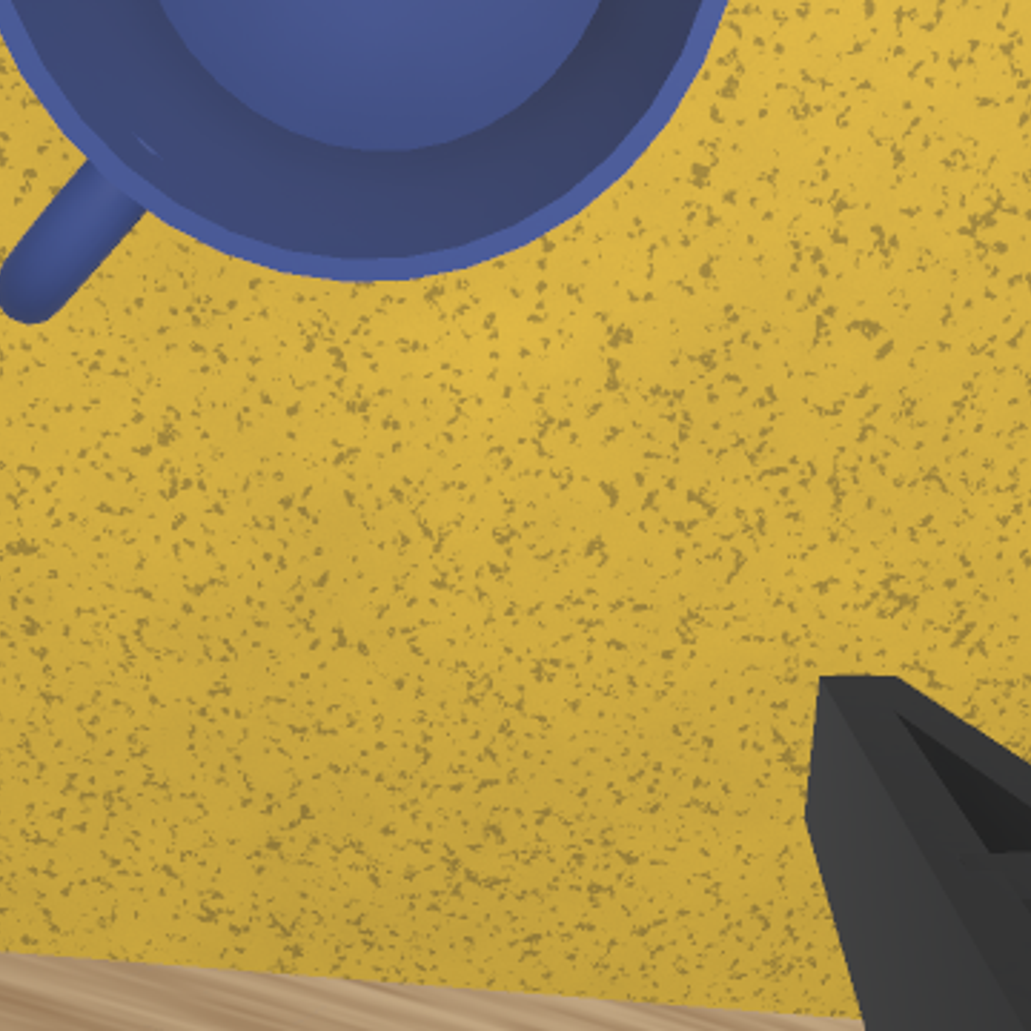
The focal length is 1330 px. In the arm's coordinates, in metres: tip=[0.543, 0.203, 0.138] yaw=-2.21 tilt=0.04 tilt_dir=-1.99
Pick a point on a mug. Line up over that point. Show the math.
Mug: at (339, 127)
Going straight down, the gripper lands at: (356, 192)
Error right in the picture: about -0.002 m
Error up in the picture: about 0.012 m
Picture right, in the arm's axes = (cos(yaw), sin(yaw)) = (cos(-2.21), sin(-2.21)) = (-0.597, -0.803)
Picture up, in the arm's axes = (-sin(yaw), cos(yaw)) = (0.803, -0.597)
Move = error right * picture right + error up * picture up = -0.002 * (-0.597, -0.803) + 0.012 * (0.803, -0.597) = (0.011, -0.006) m
Target = tip + move = (0.543, 0.203) + (0.011, -0.006) = (0.554, 0.197) m
Distance to move = sqrt(0.011^2 + (-0.006)^2) = 0.013 m
Lined up before the move (within 0.02 m)? 0.013 < 0.02, so yes
